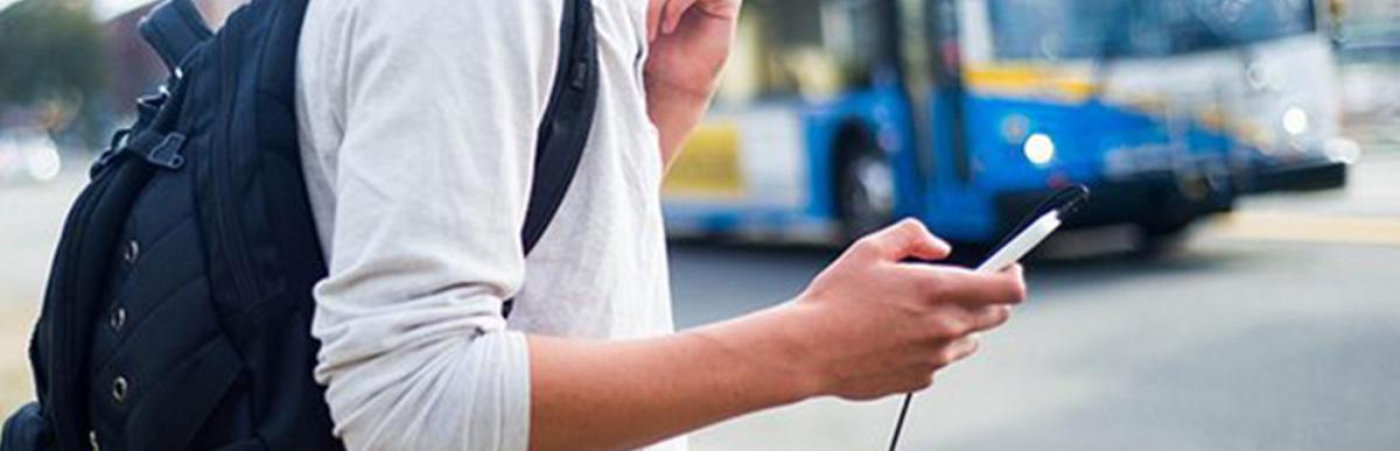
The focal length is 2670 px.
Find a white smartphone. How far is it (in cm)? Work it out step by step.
Position in the image: (1037, 227)
Edge pixels: (980, 272), (1085, 187)
Span in pixels = √((1085 - 980)² + (272 - 187)²) = 135 px
Physical span ≈ 7.8 cm
Distance from the camera = focal length × physical span / span in pixels = 2670 × 7.8 / 135 = 154.3 cm
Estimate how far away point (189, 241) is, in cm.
154.3
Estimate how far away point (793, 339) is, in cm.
149.3
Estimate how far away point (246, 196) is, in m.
1.53
